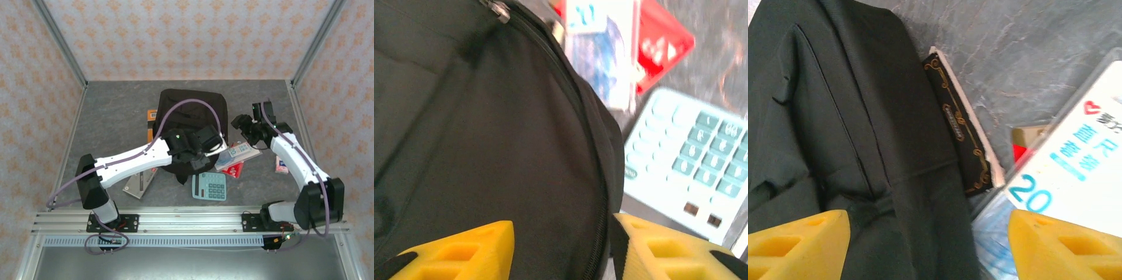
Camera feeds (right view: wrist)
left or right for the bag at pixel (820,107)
Left
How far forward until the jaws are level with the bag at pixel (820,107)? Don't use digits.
Thirteen centimetres
